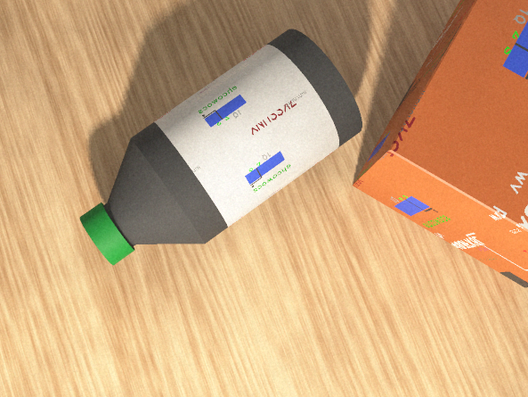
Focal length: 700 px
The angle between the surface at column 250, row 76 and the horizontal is 33 degrees.
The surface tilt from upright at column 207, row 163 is 79 degrees.
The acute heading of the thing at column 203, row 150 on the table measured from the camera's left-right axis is 36 degrees.
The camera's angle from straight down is 9 degrees.
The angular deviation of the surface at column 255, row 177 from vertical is 45 degrees.
